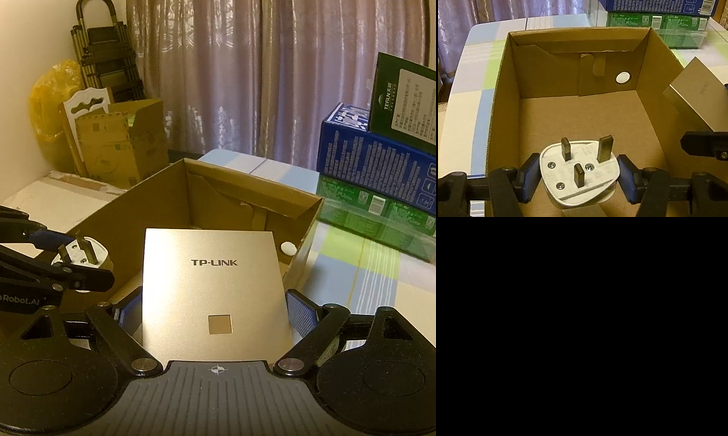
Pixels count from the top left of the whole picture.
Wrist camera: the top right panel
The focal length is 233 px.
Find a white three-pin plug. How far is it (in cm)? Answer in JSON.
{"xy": [577, 172], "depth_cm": 12.5}
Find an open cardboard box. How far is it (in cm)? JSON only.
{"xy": [579, 98], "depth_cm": 39.2}
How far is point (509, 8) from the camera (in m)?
1.333
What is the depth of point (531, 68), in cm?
34.4
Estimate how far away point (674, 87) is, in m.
0.152
